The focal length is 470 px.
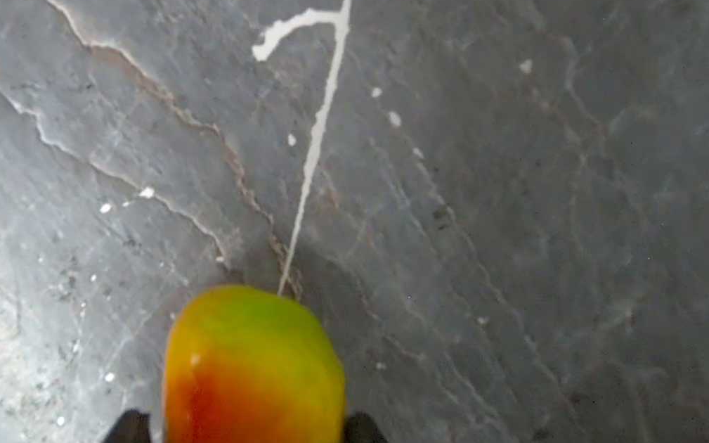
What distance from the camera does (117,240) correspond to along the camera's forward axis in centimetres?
10.0

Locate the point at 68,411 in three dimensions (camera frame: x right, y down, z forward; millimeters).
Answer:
(-66, 41, 104)

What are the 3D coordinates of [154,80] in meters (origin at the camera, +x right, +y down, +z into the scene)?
(-0.044, -0.029, 0.095)

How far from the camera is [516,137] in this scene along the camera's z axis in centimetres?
12.2

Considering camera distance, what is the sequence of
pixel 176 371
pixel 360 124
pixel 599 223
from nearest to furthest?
pixel 176 371 → pixel 360 124 → pixel 599 223

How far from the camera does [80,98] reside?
92mm

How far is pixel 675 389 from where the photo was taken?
147mm

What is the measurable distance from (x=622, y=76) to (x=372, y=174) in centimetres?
6.5

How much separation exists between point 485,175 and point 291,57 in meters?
0.05

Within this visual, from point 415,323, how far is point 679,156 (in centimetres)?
7.6

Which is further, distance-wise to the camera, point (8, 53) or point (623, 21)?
point (623, 21)

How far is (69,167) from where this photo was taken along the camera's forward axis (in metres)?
0.09

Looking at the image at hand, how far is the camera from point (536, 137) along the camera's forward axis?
123 millimetres

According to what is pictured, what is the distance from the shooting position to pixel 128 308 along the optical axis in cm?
10.3

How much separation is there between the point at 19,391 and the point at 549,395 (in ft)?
0.42

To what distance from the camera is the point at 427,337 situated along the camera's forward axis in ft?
0.41

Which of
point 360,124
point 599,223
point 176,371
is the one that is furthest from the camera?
point 599,223

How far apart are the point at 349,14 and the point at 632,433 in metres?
0.12

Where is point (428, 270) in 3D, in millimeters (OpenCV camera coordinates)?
(16, 10, 122)

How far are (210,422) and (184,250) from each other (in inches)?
1.50

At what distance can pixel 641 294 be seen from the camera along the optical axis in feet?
0.46

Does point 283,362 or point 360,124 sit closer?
point 283,362

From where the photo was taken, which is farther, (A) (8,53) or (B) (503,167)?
(B) (503,167)
